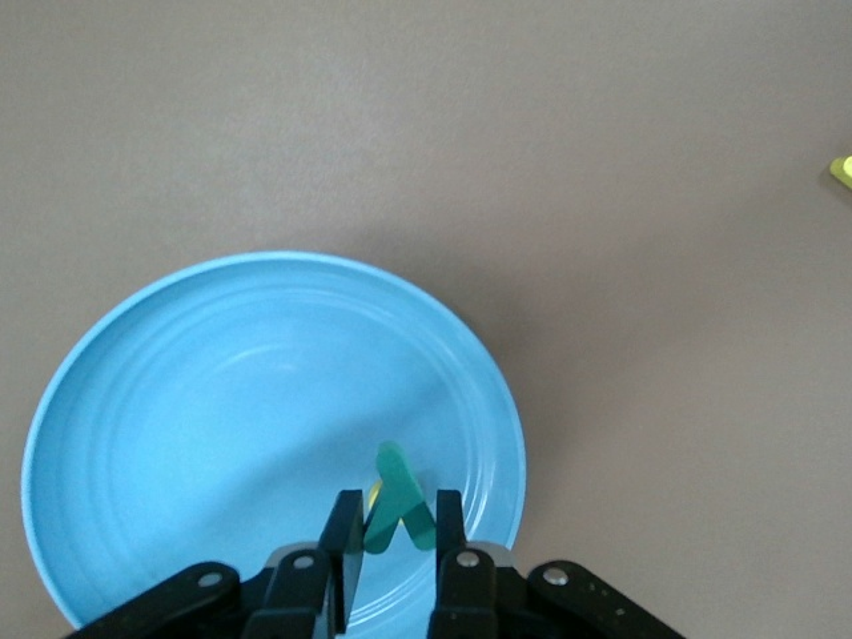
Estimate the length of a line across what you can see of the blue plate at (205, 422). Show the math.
True span ≈ 18.6 cm
Edges: (24, 465), (501, 376)
Span in the image = √((501 - 24)² + (465 - 376)²) = 485 px
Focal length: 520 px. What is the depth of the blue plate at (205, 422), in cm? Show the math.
Depth = focal length × true span / span in the image = 520 × 18.6 / 485 = 19.9 cm
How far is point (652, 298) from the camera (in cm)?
24.9
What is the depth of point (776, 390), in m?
0.27
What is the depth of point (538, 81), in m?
0.23
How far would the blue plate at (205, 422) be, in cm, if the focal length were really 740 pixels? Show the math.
Depth = focal length × true span / span in the image = 740 × 18.6 / 485 = 28.4 cm
